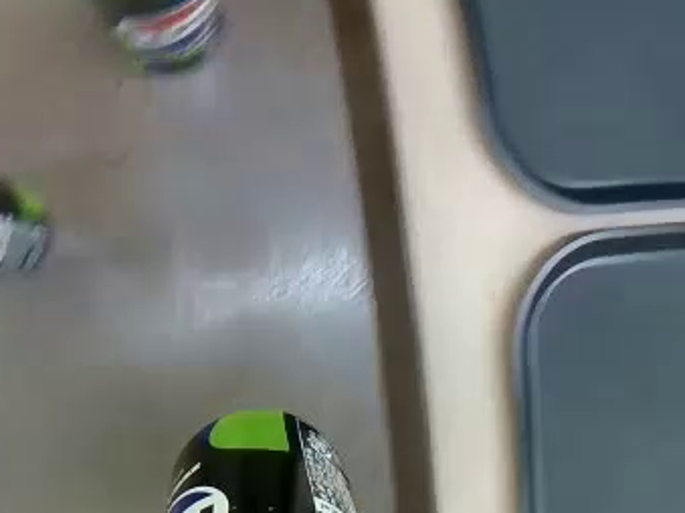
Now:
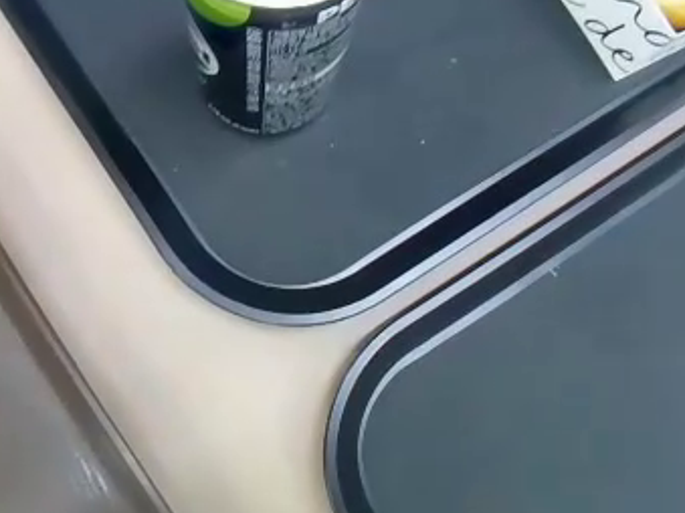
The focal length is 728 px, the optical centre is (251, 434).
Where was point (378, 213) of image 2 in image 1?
[612, 160]
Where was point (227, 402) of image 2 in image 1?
[466, 231]
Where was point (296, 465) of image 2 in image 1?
[491, 297]
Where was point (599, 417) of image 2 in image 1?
out of view
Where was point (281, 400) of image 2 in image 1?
[501, 248]
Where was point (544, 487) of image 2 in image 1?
[637, 396]
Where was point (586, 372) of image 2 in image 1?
out of view
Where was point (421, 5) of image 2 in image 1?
out of view
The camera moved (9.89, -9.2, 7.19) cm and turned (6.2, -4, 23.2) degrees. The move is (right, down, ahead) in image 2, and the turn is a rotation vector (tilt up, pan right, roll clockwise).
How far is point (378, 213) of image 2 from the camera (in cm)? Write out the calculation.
In image 1: (612, 160)
Lens distortion: too large to triangulate
Depth by eye ≈ 26.6 cm
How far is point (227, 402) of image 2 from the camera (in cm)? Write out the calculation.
In image 1: (466, 231)
Lens distortion: too large to triangulate
Depth by eye ≈ 27.7 cm
